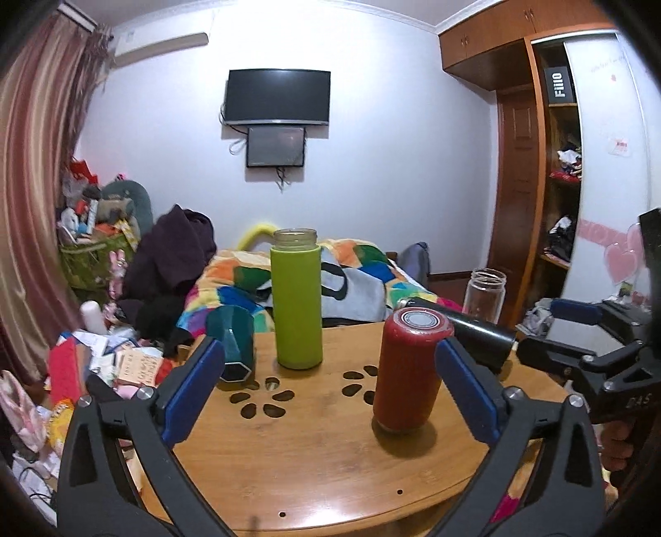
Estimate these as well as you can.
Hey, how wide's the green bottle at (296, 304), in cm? about 5.9 centimetres
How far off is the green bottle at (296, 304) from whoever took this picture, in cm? about 29.9 centimetres
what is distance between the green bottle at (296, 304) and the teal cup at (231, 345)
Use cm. about 9.6 centimetres
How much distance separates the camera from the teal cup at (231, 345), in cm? about 28.3 centimetres
